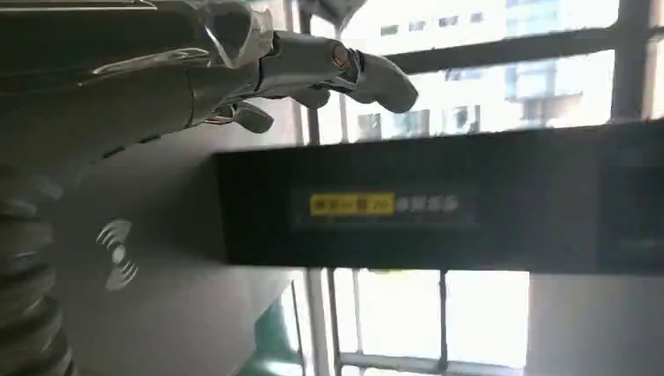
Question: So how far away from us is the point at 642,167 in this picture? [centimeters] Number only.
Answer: 39.1

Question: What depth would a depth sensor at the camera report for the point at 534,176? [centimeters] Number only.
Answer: 41.6

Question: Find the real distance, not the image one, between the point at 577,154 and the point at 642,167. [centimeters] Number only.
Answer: 6.1

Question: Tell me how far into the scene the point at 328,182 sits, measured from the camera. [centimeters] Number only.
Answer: 47.8

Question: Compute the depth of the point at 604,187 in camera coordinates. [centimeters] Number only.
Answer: 40.1

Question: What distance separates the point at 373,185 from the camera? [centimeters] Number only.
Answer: 46.3

